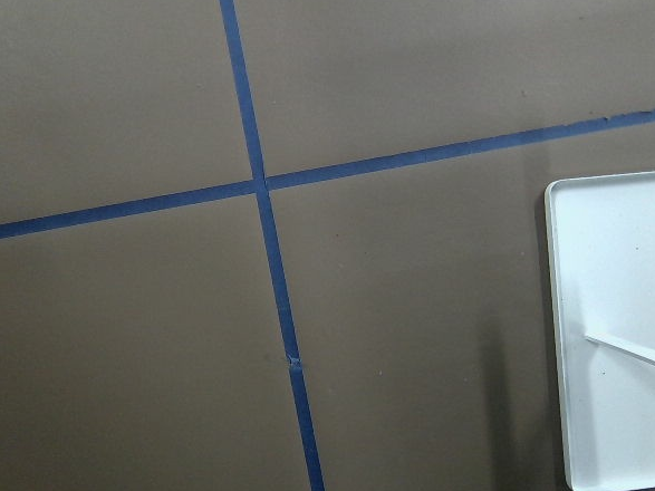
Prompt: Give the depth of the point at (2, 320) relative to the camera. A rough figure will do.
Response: 37 centimeters

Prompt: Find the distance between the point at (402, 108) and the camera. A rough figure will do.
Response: 39 centimeters

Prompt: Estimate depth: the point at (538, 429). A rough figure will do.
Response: 40 centimeters

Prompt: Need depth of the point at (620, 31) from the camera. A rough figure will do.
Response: 39 centimeters

